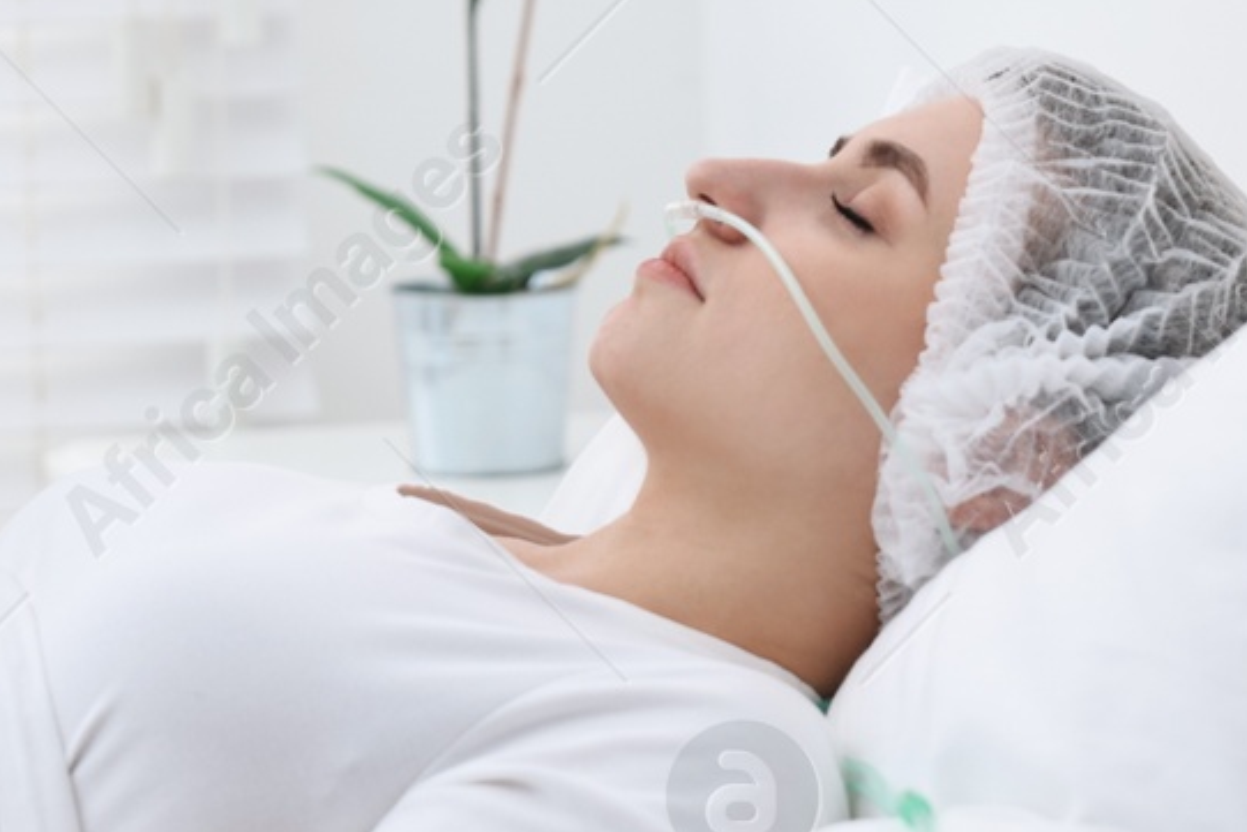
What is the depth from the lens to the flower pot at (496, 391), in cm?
214.5
